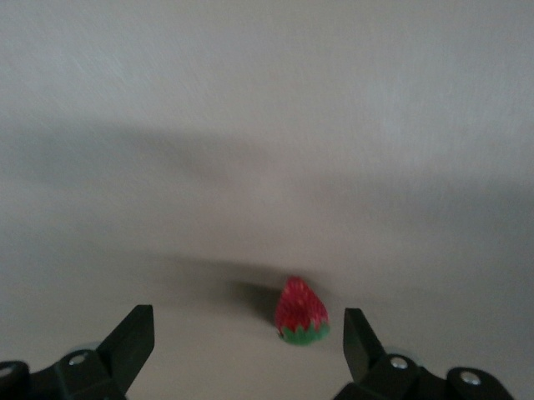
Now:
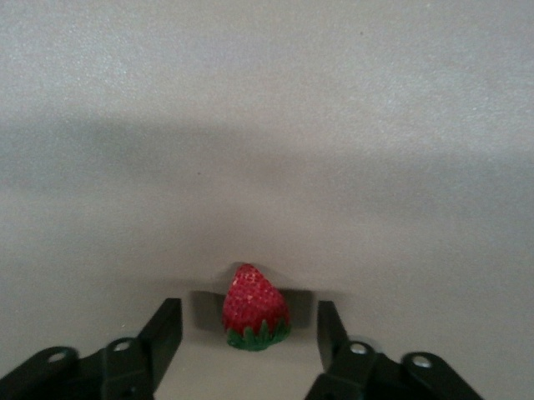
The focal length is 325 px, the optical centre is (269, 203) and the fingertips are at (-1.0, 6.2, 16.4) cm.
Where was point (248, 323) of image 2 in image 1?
[299, 323]
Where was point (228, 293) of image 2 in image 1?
[281, 297]
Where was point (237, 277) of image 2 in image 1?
[288, 286]
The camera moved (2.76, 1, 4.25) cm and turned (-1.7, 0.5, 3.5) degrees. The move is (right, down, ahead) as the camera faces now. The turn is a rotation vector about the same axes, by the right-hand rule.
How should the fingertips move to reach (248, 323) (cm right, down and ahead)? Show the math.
Same point in image 1: (299, 323)
Lens distortion: small
Without the rotation = (299, 323) rotated by (1.7, -0.5, -3.5) degrees = (303, 310)
Disparity in x = 303 - 248 = 55 px
Pixels from centre = 303 - 269 = 34 px
Depth = (focal length · move right - pixels from centre · move ahead) / disparity = (325 · 2.76 - 34 · 4.25) / 55 = (897 - 144.5) / 55 = 752.5 / 55 = 13.7 cm
Right of the camera = (x - centre x) · depth / focal length = (248 - 269) · 13.7 / 325 = -0.9 cm
Down from the camera = (y - centre y) · depth / focal length = (323 - 203) · 13.7 / 325 = 5.1 cm
From the fingertips = (right, down, depth) - fingertips = (-0.9, 5.1, 13.7) - (-1.0, 6.2, 16.4) = (0.1, -1.1, -2.7) cm
Between the fingers? maybe
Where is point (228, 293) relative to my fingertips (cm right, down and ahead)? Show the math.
Same point in image 1: (281, 297)
Lens distortion: small
Without the rotation = (281, 297) rotated by (1.7, -0.5, -3.5) degrees = (283, 286)
Disparity in x = 283 - 228 = 55 px
Pixels from centre = 283 - 269 = 14 px
Depth = (focal length · move right - pixels from centre · move ahead) / disparity = (325 · 2.76 - 14 · 4.25) / 55 = (897 - 59.5) / 55 = 837.5 / 55 = 15.2 cm
Right of the camera = (x - centre x) · depth / focal length = (228 - 269) · 15.2 / 325 = -1.9 cm
Down from the camera = (y - centre y) · depth / focal length = (293 - 203) · 15.2 / 325 = 4.2 cm
From the fingertips = (right, down, depth) - fingertips = (-1.9, 4.2, 15.2) - (-1.0, 6.2, 16.4) = (-0.9, -2.0, -1.2) cm
Between the fingers? no
